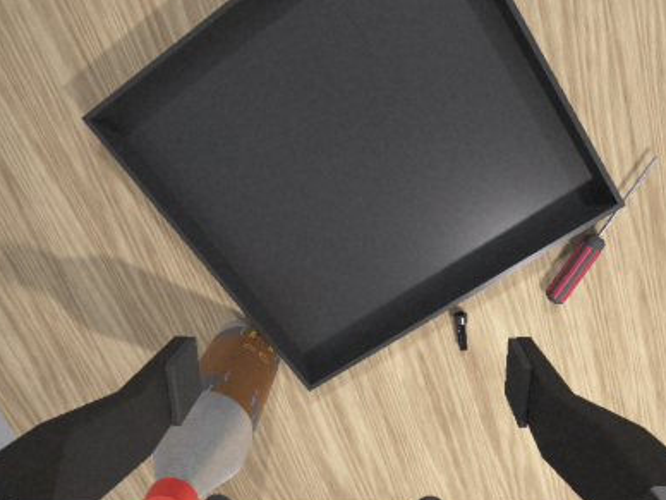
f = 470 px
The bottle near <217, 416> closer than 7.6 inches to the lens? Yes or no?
no
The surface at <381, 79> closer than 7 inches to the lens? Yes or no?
no
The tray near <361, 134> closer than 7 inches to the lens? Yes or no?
no
